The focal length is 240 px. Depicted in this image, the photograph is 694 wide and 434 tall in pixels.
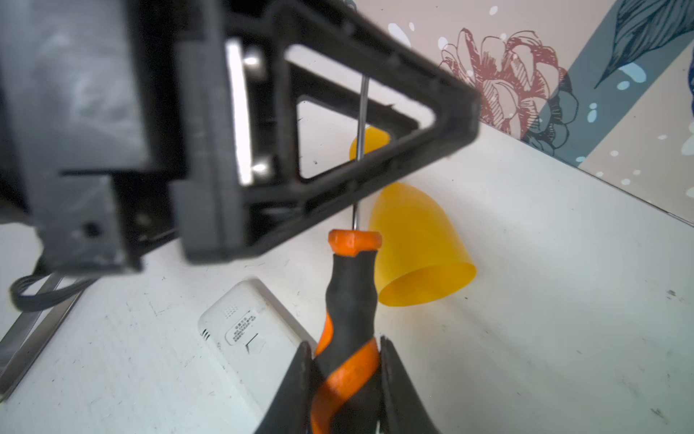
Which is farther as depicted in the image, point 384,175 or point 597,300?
point 597,300

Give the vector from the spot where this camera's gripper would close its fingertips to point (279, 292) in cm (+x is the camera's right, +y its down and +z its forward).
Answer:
(-6.4, 2.2, 14.6)

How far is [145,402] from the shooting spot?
190mm

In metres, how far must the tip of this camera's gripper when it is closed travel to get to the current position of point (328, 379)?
0.024

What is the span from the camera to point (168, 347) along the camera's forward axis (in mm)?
211

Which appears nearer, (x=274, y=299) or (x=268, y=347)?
(x=268, y=347)

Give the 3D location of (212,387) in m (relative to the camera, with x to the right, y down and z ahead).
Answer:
(-0.108, 0.132, 0.196)

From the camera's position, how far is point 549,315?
0.234m

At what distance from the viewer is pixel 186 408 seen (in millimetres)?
188

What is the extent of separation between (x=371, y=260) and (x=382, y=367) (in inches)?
1.18

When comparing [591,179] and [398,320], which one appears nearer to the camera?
[398,320]

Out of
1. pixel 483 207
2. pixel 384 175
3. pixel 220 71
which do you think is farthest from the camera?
pixel 483 207

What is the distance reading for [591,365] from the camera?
21.1 centimetres

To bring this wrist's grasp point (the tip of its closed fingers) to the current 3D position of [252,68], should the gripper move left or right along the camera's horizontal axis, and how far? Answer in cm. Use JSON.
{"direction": "left", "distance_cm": 1.9}

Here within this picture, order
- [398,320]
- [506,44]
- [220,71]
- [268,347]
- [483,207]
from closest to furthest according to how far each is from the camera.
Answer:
[220,71]
[268,347]
[398,320]
[483,207]
[506,44]

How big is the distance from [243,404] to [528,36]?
533mm

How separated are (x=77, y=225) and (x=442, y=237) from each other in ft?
0.623

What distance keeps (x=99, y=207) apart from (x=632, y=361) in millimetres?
362

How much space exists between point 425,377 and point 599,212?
0.991 ft

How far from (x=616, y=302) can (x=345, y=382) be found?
12.72 inches

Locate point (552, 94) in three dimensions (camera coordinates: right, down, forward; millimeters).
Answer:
(307, -165, 361)

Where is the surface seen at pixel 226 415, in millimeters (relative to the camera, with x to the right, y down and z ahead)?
(-92, 145, 187)

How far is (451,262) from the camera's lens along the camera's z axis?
17.3 centimetres

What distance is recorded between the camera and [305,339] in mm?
218

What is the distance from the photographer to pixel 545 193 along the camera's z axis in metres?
0.320

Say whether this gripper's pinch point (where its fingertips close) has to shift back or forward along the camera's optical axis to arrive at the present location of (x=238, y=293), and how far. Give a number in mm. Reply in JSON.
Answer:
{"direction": "forward", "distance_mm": 128}

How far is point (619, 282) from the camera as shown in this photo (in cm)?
25.4
